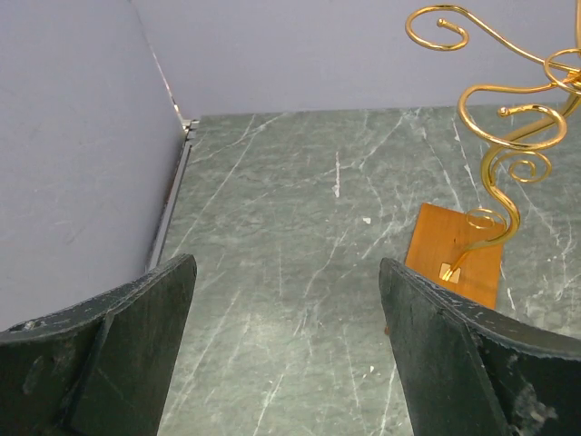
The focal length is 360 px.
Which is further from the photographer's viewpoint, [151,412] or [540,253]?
[540,253]

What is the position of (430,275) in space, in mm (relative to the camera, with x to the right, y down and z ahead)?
(191, 75, 478)

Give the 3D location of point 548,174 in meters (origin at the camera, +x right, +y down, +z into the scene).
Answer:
(0.423, -0.074, 0.572)

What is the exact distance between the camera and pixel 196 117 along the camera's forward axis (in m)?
0.745

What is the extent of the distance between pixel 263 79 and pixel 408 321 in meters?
0.633

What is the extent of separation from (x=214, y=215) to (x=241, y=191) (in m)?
0.064

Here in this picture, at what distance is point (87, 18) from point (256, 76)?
0.293 m

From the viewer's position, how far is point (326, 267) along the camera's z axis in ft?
1.703

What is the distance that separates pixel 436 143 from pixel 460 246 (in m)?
0.229

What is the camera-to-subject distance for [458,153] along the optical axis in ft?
2.044

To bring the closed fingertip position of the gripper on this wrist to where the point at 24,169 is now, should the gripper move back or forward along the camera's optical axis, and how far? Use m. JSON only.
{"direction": "forward", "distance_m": 0.194}

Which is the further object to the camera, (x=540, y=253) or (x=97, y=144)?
(x=540, y=253)

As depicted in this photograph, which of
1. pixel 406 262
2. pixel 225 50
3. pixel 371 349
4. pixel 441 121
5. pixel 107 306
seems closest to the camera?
pixel 107 306

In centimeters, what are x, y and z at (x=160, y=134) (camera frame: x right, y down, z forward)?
(-23.5, -15.5, 64.2)

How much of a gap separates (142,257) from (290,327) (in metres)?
0.269

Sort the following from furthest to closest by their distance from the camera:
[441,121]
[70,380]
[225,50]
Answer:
[441,121]
[225,50]
[70,380]

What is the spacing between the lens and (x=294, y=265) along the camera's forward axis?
525mm

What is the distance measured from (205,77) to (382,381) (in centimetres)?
58.8

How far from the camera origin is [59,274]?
38.7cm

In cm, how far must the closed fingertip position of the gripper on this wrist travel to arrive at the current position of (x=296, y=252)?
38.9

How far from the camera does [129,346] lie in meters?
0.093

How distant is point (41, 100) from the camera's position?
0.367 m

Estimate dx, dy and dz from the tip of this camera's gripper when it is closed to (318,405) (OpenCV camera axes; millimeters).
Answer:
(33, 200, 268)

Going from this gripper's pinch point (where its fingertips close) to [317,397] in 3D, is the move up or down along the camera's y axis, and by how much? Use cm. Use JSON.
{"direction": "down", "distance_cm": 19.3}

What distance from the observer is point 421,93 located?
0.676 m

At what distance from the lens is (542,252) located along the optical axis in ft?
1.653

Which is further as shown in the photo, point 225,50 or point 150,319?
point 225,50
